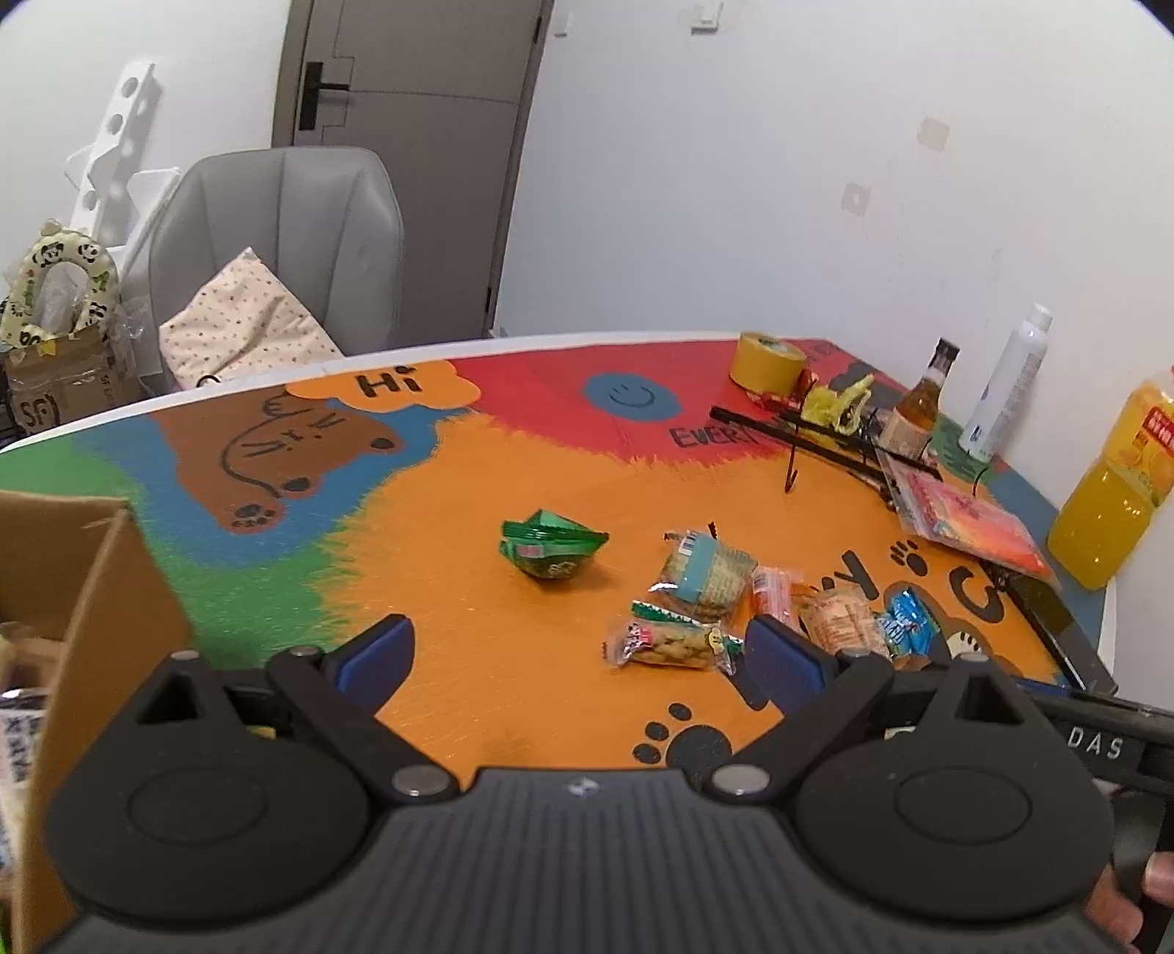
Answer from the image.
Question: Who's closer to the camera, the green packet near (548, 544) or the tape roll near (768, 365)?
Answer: Closer: the green packet

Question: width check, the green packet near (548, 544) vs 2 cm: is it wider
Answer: yep

